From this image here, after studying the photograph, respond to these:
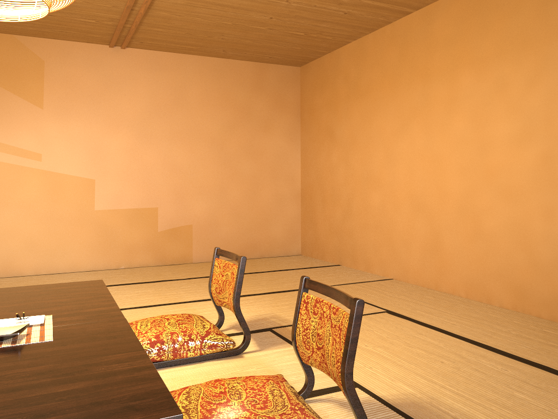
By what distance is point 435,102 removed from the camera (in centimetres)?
421

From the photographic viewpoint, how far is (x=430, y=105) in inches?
167

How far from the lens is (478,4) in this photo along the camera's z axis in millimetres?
3755

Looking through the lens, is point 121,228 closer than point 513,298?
No

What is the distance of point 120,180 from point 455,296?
148 inches

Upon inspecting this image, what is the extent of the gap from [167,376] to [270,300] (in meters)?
1.63

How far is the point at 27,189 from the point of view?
510 centimetres

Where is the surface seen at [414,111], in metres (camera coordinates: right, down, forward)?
(1.25, -0.99, 4.44)

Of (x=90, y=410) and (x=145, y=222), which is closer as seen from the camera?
(x=90, y=410)

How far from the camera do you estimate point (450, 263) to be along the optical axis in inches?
162

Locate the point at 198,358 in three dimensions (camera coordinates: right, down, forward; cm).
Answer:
(-43, 74, 256)

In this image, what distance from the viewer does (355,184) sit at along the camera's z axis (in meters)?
5.34

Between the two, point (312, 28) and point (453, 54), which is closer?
point (453, 54)

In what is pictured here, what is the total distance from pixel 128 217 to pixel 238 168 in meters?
1.47

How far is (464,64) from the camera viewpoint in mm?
3901

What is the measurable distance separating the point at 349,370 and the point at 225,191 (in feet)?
15.1

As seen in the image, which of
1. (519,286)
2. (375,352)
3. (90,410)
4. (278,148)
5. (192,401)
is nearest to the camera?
(90,410)

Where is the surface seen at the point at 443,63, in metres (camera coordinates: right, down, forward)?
(1.40, -1.32, 4.10)

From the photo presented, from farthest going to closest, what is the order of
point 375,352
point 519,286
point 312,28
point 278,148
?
1. point 278,148
2. point 312,28
3. point 519,286
4. point 375,352

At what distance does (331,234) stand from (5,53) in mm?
4010

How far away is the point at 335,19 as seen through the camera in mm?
4589

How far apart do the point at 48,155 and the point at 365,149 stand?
133 inches

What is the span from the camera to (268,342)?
2.88m
